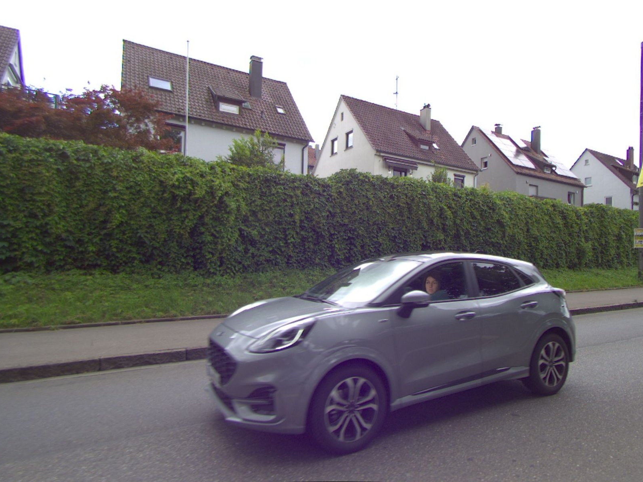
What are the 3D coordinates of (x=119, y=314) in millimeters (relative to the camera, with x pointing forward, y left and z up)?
(7906, 3929, -1373)

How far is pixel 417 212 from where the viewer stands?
13.7 metres

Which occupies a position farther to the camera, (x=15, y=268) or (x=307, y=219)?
(x=307, y=219)

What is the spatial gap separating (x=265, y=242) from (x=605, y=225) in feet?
58.8

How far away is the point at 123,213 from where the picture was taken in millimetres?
9624

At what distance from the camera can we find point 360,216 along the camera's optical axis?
12784 millimetres

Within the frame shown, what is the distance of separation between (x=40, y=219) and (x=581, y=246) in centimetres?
2032

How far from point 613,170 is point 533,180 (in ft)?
58.9

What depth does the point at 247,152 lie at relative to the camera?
1986cm

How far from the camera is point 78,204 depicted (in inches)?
372

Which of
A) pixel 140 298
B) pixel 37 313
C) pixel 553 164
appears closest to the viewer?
pixel 37 313

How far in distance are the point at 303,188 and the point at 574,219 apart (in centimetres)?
1409

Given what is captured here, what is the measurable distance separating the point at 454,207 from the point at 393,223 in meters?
2.91

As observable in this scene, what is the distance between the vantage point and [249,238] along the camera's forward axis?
1122 centimetres

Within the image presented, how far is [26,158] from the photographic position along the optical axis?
9.02m

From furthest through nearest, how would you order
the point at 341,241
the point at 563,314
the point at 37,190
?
the point at 341,241 > the point at 37,190 > the point at 563,314

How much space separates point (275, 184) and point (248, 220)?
1.30 m

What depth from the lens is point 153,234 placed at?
32.5 ft

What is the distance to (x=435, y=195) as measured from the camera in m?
14.4

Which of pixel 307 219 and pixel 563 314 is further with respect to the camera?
pixel 307 219

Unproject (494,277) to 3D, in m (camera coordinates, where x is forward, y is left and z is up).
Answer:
(4.28, -1.91, -0.39)

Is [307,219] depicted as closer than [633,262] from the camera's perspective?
Yes

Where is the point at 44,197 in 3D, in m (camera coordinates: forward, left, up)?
(9.06, 6.11, 0.93)
